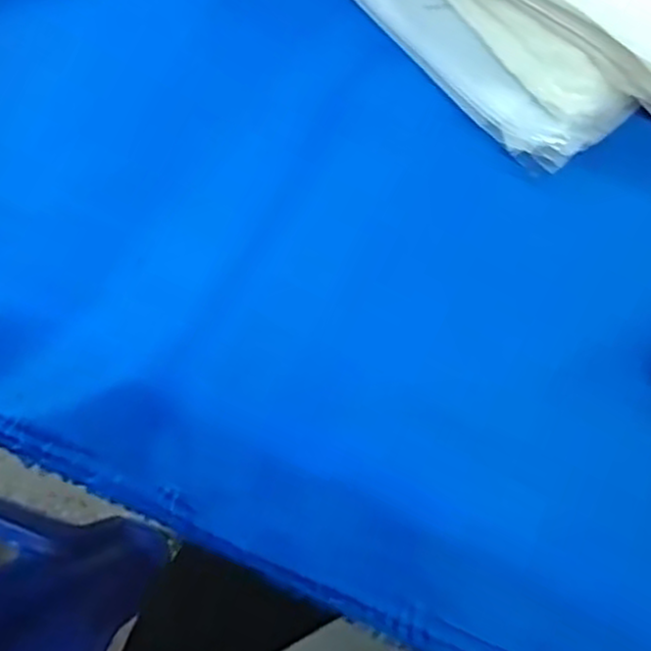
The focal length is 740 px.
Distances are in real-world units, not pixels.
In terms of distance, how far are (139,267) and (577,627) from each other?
0.258 metres

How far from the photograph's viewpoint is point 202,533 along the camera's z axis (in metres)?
0.341

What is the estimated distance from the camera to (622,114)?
1.142 ft

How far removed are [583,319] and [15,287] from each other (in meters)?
0.278

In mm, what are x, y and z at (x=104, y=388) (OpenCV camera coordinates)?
(-98, 26, 357)

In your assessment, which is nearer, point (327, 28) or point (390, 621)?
point (390, 621)

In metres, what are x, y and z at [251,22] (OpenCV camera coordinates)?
(-0.040, -0.164, 0.388)

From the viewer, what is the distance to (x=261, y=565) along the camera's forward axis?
33.8 centimetres

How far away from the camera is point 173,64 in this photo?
39.2 cm

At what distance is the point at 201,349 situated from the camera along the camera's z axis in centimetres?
36.6

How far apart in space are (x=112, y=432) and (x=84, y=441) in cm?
1.2

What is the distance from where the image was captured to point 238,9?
1.276 feet

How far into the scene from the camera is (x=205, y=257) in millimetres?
378

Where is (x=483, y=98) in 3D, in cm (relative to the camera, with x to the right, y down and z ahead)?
(8.1, -11.6, 36.0)

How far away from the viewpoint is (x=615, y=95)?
1.126 ft

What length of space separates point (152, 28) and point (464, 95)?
0.171 metres

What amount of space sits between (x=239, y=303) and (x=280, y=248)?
0.034m

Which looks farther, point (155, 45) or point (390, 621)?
point (155, 45)

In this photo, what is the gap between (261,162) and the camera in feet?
1.267

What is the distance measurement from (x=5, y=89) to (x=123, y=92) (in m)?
0.059

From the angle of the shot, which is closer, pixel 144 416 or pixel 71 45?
pixel 144 416
